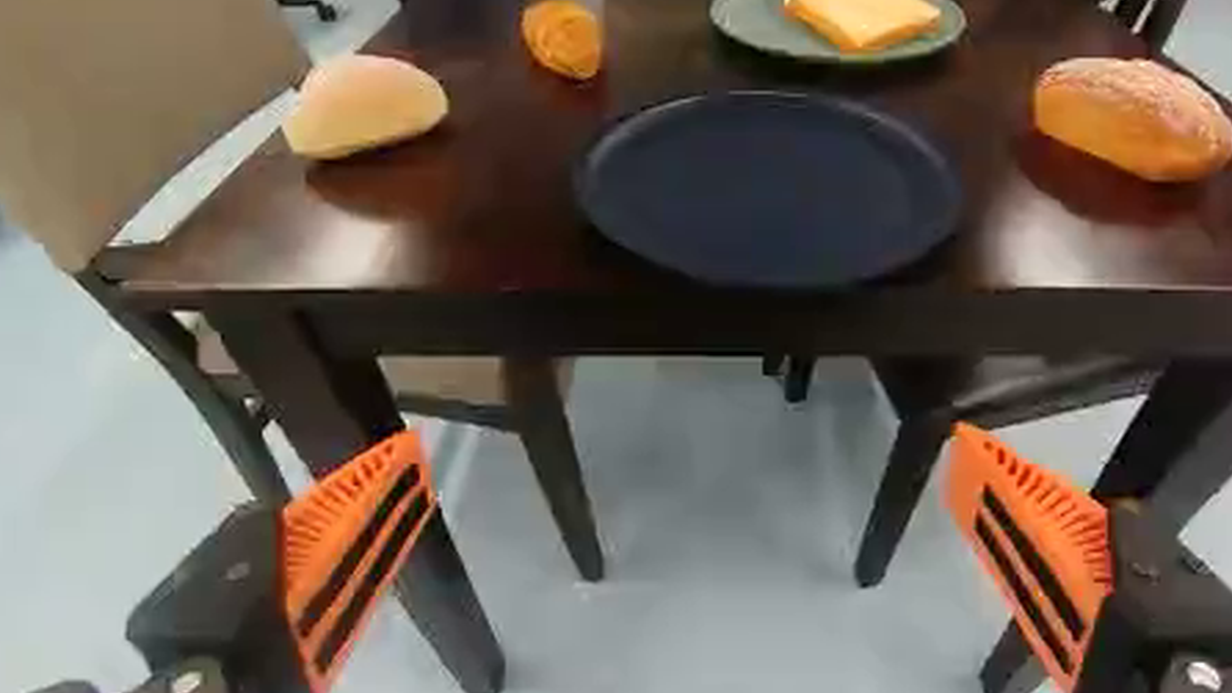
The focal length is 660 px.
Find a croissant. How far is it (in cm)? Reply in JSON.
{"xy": [564, 40], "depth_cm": 58.5}
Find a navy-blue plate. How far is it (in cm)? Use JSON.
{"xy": [769, 194], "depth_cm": 43.9}
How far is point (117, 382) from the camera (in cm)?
126.5
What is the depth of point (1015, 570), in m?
0.15
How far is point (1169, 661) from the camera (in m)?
0.11
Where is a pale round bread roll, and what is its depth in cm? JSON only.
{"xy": [366, 106], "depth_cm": 46.5}
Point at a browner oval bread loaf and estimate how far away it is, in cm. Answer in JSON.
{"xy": [1133, 120], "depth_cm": 44.6}
